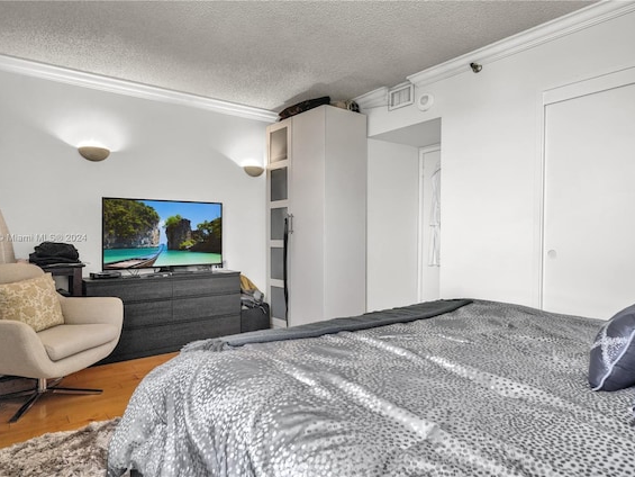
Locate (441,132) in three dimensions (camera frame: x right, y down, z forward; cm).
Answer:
(116, -100, 379)

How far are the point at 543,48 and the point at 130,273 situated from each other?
3973 millimetres

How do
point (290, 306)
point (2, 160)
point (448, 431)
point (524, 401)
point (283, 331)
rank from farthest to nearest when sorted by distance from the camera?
point (290, 306)
point (2, 160)
point (283, 331)
point (524, 401)
point (448, 431)

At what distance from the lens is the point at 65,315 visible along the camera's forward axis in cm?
295

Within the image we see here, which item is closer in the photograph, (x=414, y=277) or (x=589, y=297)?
(x=589, y=297)

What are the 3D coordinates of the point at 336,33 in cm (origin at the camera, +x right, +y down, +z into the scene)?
(14, -154, 298)

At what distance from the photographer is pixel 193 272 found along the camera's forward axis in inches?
159

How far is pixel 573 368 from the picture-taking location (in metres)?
1.32

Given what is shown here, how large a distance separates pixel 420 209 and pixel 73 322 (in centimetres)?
363

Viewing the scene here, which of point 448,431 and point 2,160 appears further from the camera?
point 2,160

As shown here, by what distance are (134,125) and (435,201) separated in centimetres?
331

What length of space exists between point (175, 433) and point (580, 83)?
3225 mm

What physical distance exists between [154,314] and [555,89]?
3781 mm

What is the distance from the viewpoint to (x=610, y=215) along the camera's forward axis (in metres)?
2.69

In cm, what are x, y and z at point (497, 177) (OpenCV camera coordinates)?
(144, -49, 325)

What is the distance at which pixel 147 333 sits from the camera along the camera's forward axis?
363 cm

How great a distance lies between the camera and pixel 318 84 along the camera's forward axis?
13.2 feet

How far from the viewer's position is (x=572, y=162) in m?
2.86

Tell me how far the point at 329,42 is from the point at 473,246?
2.04 m

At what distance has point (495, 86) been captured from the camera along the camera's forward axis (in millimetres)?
3282

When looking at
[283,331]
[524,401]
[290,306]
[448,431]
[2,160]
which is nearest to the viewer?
[448,431]

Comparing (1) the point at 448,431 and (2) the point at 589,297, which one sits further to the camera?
(2) the point at 589,297

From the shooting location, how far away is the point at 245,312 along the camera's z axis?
430 centimetres
